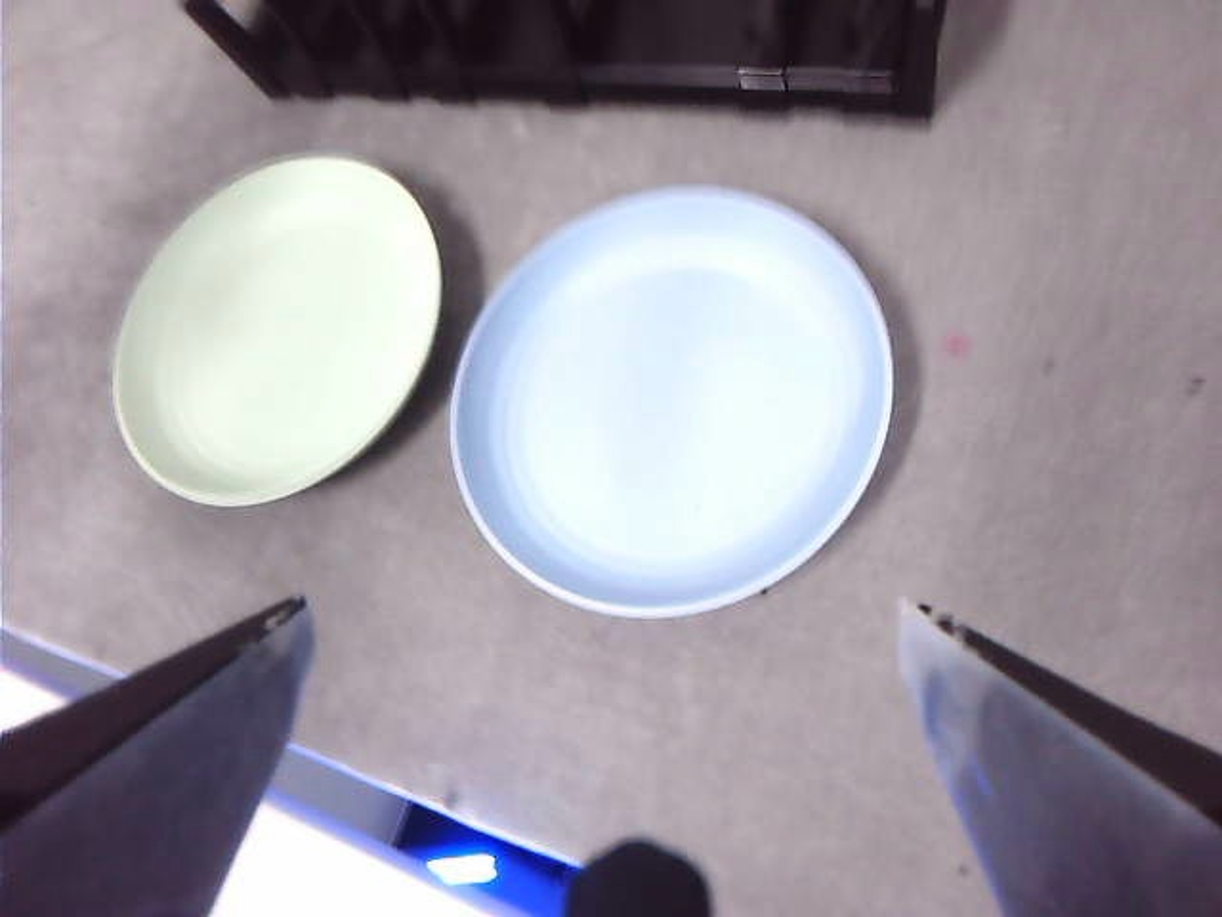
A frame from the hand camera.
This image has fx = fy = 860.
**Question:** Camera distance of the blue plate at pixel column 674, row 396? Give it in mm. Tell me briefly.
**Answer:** 400 mm from the camera.

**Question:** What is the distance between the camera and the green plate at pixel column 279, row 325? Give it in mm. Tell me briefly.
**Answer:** Roughly 484 mm from the viewpoint.

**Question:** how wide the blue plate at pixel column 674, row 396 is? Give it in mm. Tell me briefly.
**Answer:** roughly 203 mm

